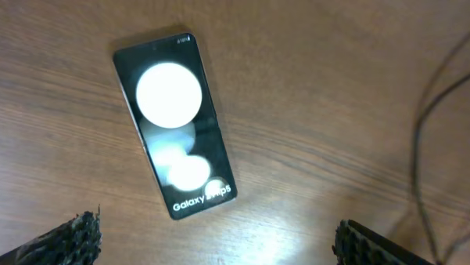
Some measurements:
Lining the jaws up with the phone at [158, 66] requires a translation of 2.2 inches to the left and 1.3 inches up.
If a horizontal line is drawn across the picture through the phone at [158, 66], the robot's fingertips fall below it.
